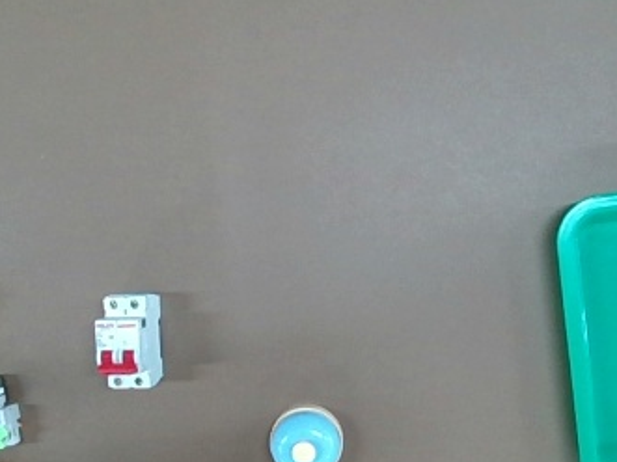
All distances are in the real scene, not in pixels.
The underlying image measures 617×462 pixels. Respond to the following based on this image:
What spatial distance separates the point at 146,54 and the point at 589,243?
0.410 meters

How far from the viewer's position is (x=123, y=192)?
0.639 metres

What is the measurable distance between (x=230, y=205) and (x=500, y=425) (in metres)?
0.303

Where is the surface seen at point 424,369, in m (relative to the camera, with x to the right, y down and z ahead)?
(0.101, 0.121, 0.618)

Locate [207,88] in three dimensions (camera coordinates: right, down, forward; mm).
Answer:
(-85, -120, 634)

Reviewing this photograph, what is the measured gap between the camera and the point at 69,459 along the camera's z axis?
2.105ft

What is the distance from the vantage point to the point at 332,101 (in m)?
0.626

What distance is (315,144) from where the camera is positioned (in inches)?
24.68

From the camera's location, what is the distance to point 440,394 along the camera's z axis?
2.022 ft

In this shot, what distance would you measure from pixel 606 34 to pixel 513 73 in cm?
8.2

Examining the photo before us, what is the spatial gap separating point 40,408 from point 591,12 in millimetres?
588

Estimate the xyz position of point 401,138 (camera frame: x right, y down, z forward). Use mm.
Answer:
(79, -77, 621)

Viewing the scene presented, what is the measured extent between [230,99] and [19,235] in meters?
0.222

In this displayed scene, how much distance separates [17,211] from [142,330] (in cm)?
16.8

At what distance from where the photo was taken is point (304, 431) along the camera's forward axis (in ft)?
1.941

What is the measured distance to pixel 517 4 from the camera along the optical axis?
0.615 metres

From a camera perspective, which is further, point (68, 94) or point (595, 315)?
point (68, 94)

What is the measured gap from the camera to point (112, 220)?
0.640 m

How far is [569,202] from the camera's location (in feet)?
1.999
